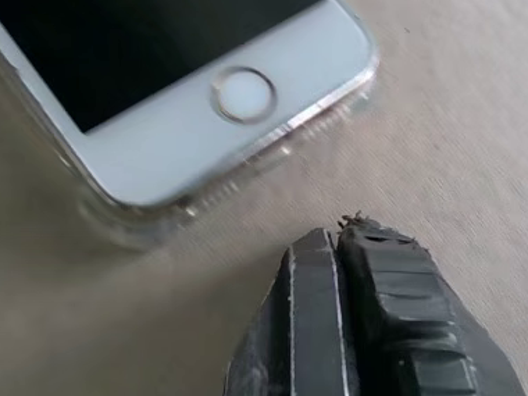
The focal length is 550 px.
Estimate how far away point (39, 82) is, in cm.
8.4
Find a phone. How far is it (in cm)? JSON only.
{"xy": [146, 85], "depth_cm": 9.2}
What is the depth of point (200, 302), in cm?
9.6
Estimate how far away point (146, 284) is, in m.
0.094
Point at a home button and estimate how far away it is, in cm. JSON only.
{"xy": [242, 89], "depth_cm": 9.5}
